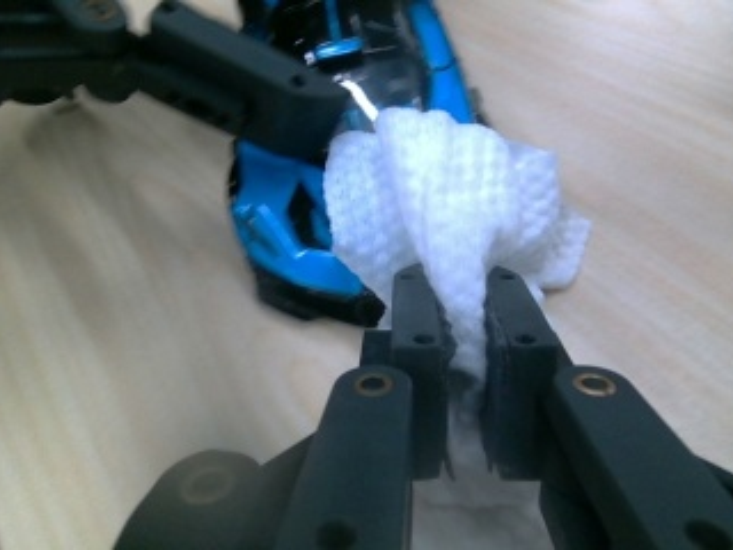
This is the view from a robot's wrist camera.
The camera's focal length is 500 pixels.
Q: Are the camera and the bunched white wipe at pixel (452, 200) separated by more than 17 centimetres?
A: no
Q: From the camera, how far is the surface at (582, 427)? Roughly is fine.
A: 6 centimetres
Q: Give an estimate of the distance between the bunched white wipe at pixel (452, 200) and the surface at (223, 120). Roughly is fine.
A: 5 centimetres
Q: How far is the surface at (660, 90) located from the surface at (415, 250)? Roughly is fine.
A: 11 centimetres
